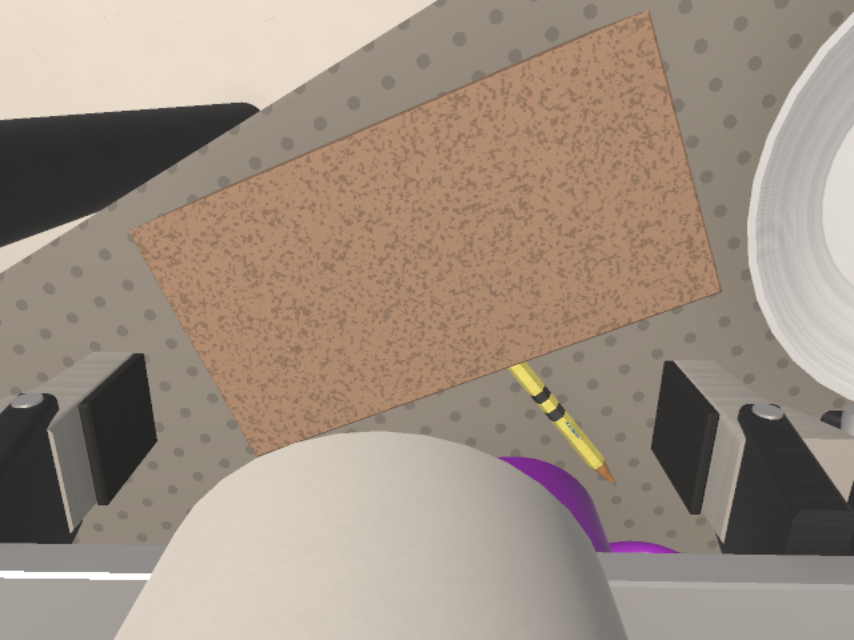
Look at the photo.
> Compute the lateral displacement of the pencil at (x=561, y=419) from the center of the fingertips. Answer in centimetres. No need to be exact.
6 centimetres right.
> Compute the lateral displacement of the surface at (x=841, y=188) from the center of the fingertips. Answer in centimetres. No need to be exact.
16 centimetres right.
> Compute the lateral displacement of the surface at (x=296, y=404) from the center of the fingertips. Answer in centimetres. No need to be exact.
4 centimetres left.
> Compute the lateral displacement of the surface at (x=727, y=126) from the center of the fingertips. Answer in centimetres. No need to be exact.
12 centimetres right.
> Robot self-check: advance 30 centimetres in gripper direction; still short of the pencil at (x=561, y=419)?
No.
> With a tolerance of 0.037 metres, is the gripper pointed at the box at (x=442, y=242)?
Yes.
